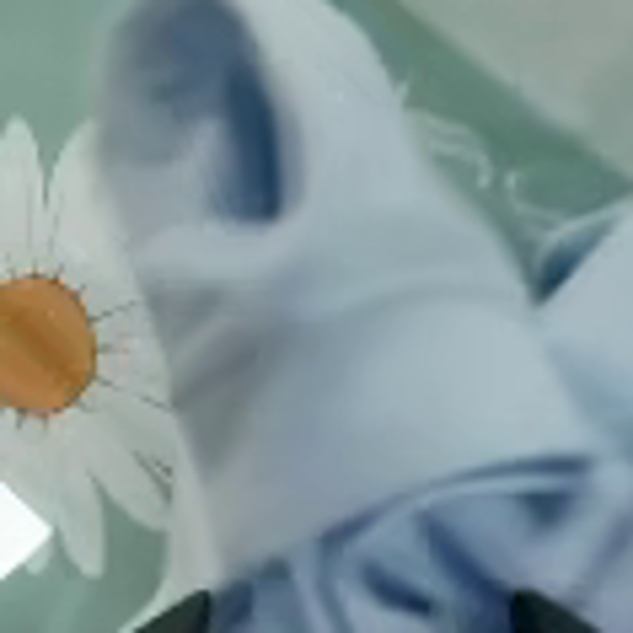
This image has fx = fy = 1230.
lens-to-point at (18, 587) distance:
363 mm
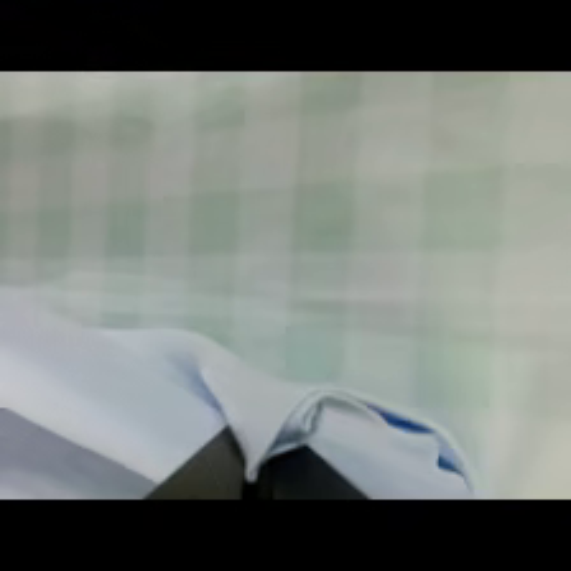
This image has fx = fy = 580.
lens-to-point at (126, 128) distance:
438 mm
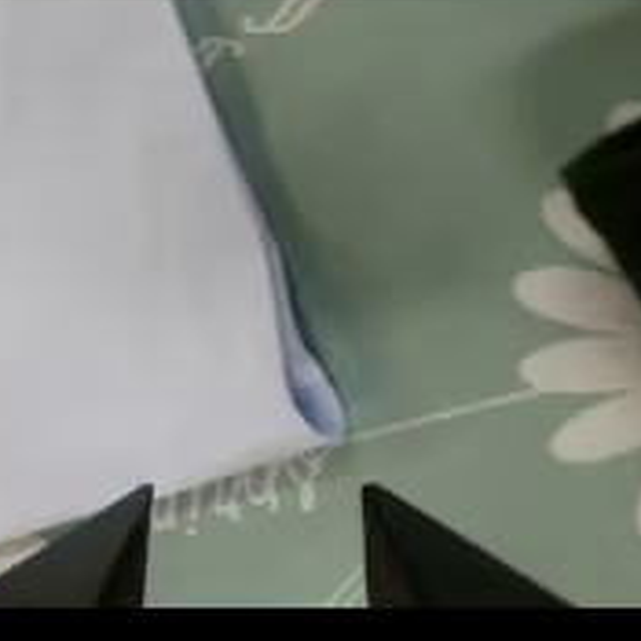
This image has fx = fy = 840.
lens-to-point at (624, 525) distance:
219 mm
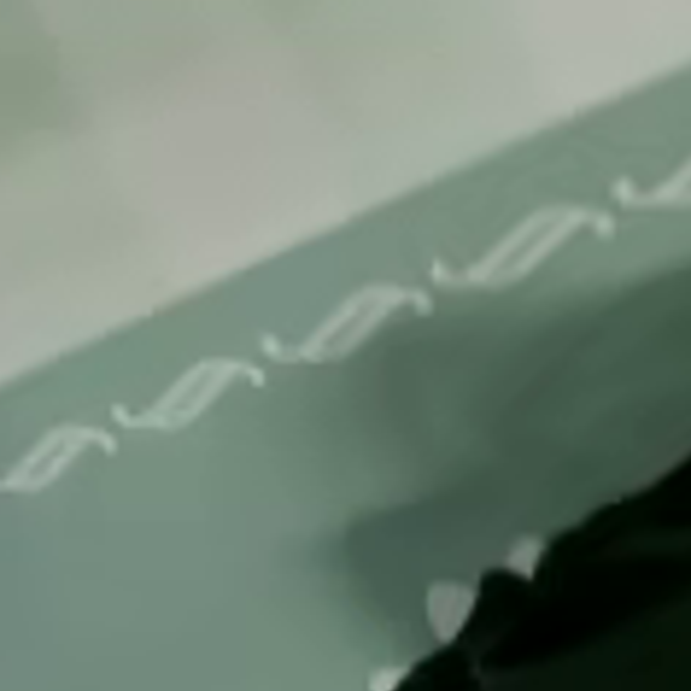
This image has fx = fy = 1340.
lens-to-point at (336, 143) distance:
275 mm
